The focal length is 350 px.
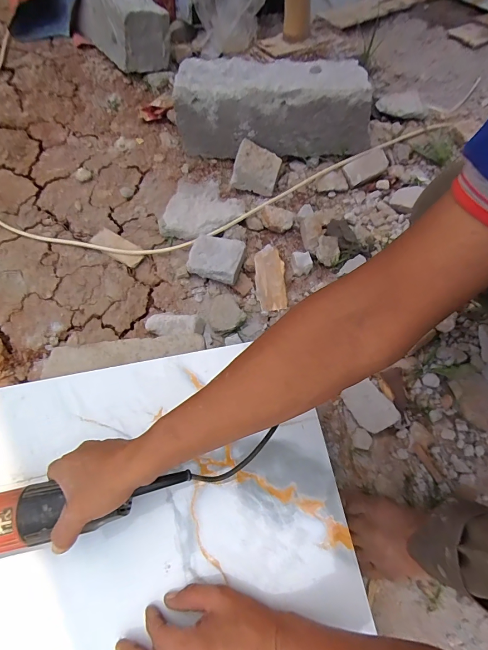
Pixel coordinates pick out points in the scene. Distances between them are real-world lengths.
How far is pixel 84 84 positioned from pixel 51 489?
40.67 inches

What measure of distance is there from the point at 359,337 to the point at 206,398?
0.476ft

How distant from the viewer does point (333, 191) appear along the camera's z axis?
2.663ft

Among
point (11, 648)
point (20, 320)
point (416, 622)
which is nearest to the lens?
point (11, 648)

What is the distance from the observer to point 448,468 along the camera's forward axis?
1.721 ft

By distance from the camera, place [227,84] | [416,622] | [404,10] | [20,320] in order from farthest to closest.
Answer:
[404,10]
[227,84]
[20,320]
[416,622]

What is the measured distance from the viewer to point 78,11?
1012mm

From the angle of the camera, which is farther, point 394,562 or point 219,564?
point 394,562

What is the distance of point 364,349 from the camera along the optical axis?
283 millimetres

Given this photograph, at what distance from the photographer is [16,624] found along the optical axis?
1.239ft

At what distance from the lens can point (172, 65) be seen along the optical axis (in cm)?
110.4

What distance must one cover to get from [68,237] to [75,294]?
14.4 cm

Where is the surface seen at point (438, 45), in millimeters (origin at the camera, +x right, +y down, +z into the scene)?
(616, -881, 1136)

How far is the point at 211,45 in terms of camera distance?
1139 mm

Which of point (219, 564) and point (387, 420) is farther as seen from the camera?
point (387, 420)

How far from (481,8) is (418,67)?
1.388ft

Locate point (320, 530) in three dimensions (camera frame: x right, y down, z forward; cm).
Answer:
(8.9, 24.2, 40.2)

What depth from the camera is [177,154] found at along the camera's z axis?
88.4cm

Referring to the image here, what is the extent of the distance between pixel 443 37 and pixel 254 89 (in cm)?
85.3

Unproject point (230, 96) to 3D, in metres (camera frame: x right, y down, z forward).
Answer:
(-0.027, -0.476, 0.746)

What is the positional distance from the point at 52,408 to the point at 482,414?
644mm

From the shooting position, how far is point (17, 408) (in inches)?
18.84

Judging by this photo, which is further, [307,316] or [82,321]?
[82,321]
